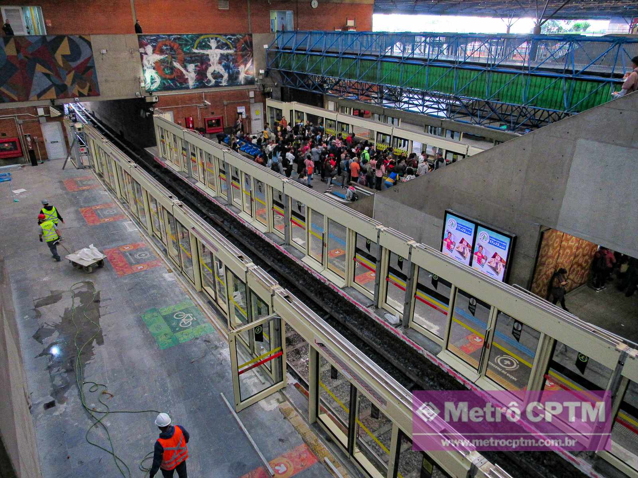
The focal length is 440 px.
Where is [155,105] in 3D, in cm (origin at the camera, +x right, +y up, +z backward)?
(-1013, 827, -2758)

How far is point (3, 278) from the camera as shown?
9703 millimetres

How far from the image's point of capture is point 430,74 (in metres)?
19.3

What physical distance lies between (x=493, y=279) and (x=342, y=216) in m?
4.11

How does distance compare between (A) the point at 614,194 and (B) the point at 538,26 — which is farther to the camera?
(B) the point at 538,26

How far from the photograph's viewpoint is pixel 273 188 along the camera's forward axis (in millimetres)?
14211

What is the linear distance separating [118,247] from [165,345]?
5511mm

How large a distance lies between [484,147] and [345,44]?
9633 mm

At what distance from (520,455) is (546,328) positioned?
2246 mm

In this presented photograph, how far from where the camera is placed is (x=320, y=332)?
618 cm

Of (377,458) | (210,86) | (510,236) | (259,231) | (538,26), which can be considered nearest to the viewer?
(377,458)

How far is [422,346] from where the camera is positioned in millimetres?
9344

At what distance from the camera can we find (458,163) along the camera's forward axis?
1139 cm

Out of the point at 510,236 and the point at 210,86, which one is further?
the point at 210,86

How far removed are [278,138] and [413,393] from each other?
17983 mm

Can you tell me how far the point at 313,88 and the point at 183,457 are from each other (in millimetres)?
27787

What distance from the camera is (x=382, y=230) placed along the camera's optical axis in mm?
9594

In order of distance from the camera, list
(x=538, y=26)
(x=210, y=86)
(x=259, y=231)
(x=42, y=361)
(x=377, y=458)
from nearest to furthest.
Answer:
1. (x=377, y=458)
2. (x=42, y=361)
3. (x=259, y=231)
4. (x=538, y=26)
5. (x=210, y=86)

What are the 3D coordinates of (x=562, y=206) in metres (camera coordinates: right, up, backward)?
(5.18, 0.68, -9.45)

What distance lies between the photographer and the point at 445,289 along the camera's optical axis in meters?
11.3

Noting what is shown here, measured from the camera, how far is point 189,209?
1032 centimetres

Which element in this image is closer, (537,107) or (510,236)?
(510,236)

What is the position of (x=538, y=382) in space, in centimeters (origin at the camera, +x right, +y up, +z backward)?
(354, -233, -718)
